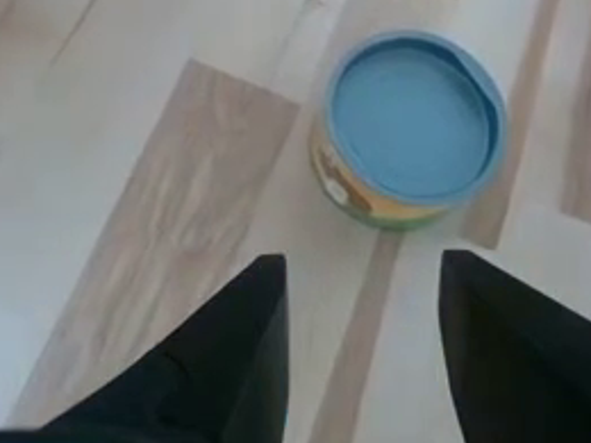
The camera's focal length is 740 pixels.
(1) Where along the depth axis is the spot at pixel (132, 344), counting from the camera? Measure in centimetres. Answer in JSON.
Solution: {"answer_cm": 24.4}
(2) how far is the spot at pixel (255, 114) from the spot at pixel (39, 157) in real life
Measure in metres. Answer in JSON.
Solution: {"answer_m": 0.079}
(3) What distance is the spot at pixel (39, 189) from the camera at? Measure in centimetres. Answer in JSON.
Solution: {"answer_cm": 25.3}
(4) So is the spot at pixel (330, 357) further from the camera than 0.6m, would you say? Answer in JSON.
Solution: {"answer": false}
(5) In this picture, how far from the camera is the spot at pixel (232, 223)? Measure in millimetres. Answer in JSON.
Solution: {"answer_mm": 261}
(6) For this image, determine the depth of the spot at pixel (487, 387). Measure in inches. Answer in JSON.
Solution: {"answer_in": 3.5}
